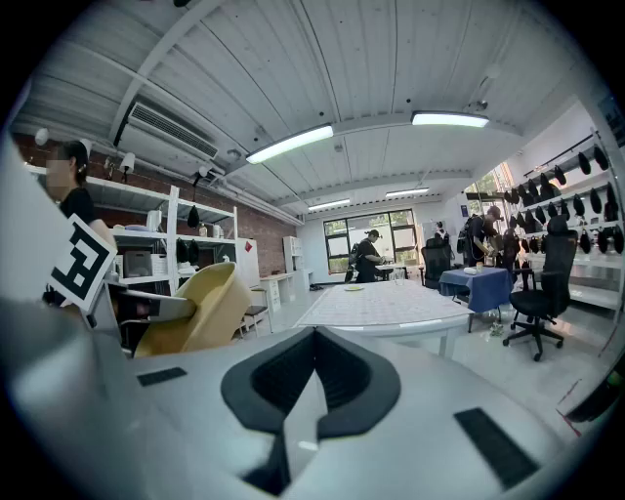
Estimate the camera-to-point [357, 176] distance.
10.9 feet or so.
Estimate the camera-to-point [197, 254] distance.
4.9 feet or so.
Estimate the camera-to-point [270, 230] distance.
14.3 feet or so.
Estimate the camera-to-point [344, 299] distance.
2.8 feet or so.
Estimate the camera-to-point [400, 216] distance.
15.9 feet or so.
